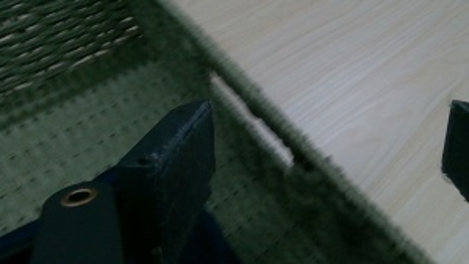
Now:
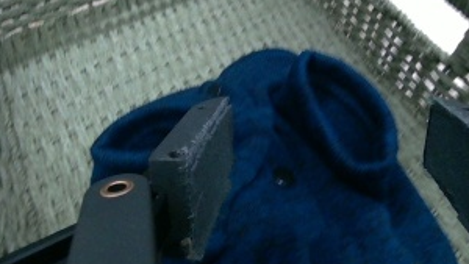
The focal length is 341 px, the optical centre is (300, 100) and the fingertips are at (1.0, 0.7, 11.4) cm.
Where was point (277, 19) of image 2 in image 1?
[150, 119]
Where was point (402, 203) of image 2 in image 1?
out of view
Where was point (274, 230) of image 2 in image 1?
out of view
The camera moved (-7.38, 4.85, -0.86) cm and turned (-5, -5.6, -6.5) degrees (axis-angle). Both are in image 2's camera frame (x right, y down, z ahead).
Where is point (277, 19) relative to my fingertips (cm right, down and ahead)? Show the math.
Match in image 1: (150, 119)
Lens distortion: small
Without the rotation = (150, 119) rotated by (5, 5.6, 6.5) degrees = (189, 74)
Parallax in x = 189 − 277 = -88 px
Pixels from centre = 189 − 300 = -111 px
Depth = (focal length × move right − pixels from centre × move ahead) ÷ parallax = (341 × (-7.38) − (-111) × (-0.86)) ÷ (-88) = (-2516.58 − 95.46) ÷ (-88) = -2612.04 ÷ (-88) = 29.7 cm
Right of the camera = (x − centre x) × depth ÷ focal length = (277 − 300) × 29.7 ÷ 341 = -2.0 cm
Down from the camera = (y − centre y) × depth ÷ focal length = (19 − 100) × 29.7 ÷ 341 = -7.1 cm
From the fingertips = (right, down, depth) − fingertips = (-2.0, -7.1, 29.7) − (1.0, 0.7, 11.4) = (-3.0, -7.8, 18.3) cm
Between the fingers? no
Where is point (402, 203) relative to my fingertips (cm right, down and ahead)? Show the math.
Match in image 1: out of view, so can't triangulate
Estimated depth ≈ 18.8 cm
Right of the camera = (x − centre x) × depth ÷ focal length = (402 − 300) × 18.8 ÷ 341 = 5.6 cm
Down from the camera = (y − centre y) × depth ÷ focal length = (203 − 100) × 18.8 ÷ 341 = 5.7 cm
From the fingertips = (right, down, depth) − fingertips = (5.6, 5.7, 18.8) − (1.0, 0.7, 11.4) = (4.6, 5.0, 7.4) cm
Between the fingers? no
